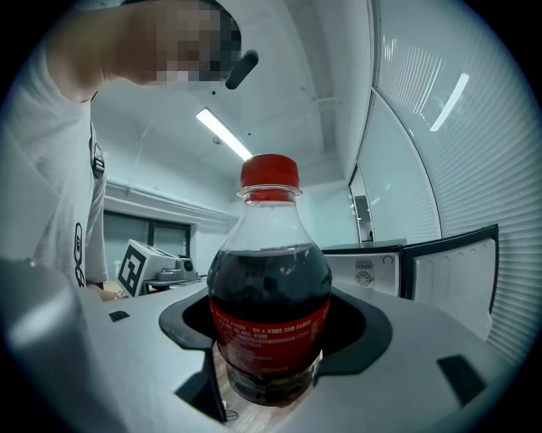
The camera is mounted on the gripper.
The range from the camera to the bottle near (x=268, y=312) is 5.4 centimeters.
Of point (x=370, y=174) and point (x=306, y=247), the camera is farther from point (x=370, y=174).
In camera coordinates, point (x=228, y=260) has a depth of 6.9 centimeters.
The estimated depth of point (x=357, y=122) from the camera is 107.3 centimeters.
